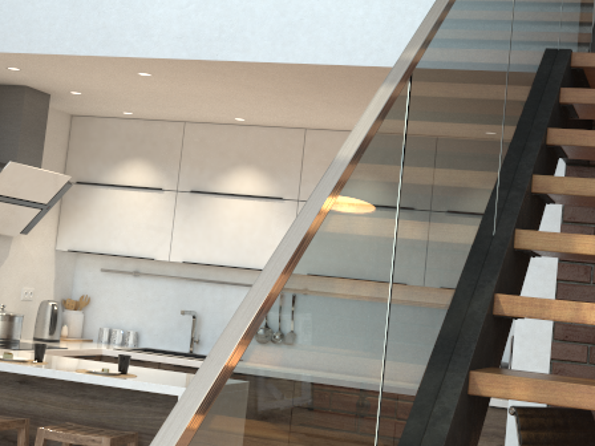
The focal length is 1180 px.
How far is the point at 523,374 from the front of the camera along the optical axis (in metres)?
2.62

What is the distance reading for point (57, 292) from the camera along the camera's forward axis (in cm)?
822

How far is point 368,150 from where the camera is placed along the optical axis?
181 centimetres

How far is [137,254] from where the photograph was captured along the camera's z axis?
7.93 metres

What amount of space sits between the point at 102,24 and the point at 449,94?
375 cm

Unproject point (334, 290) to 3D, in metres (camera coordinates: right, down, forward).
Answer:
(0.05, 0.10, 1.69)

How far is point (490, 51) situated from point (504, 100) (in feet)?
0.87

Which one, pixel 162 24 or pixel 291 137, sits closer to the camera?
pixel 162 24

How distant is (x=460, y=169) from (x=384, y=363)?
65cm

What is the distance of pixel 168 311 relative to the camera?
8179 mm

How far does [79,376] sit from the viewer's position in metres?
5.68

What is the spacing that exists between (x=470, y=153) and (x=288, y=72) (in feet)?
10.4

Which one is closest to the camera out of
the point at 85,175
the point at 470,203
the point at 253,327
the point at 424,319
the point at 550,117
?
the point at 253,327

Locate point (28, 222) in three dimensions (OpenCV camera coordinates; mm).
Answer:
(-1712, -6, 7495)

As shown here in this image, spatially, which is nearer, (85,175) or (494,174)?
(494,174)

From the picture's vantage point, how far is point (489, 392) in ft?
8.33

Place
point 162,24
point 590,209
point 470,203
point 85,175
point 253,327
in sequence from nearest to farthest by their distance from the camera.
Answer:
point 253,327 < point 470,203 < point 590,209 < point 162,24 < point 85,175

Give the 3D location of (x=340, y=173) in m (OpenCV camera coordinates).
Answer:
(0.06, -0.07, 1.66)

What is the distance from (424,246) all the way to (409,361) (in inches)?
8.6

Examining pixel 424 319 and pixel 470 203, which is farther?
pixel 470 203

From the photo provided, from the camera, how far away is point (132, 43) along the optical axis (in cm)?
575

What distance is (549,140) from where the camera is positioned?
3546 millimetres

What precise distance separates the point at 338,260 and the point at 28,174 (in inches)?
220
